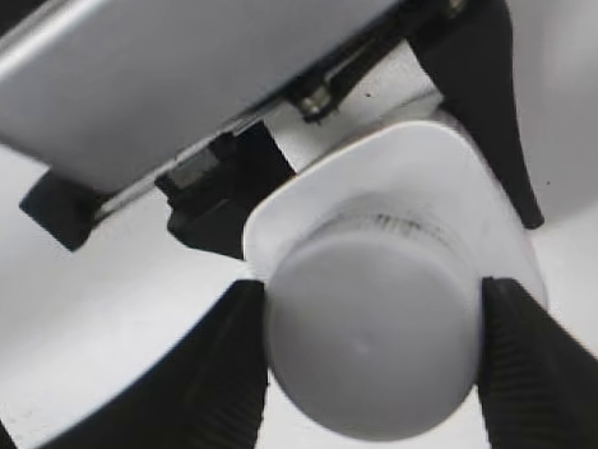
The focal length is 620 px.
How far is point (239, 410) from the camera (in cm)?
9.8
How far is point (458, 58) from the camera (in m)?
0.136
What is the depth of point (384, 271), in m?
0.094
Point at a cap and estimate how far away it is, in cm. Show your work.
Location: (370, 342)
Edges: (373, 211), (373, 439)
Size in the image = 439 − 211 = 228 px
Real size ≈ 3.7 cm
Depth = focal length × real size ÷ size in the image = 620 × 3.7 ÷ 228 = 10.1 cm
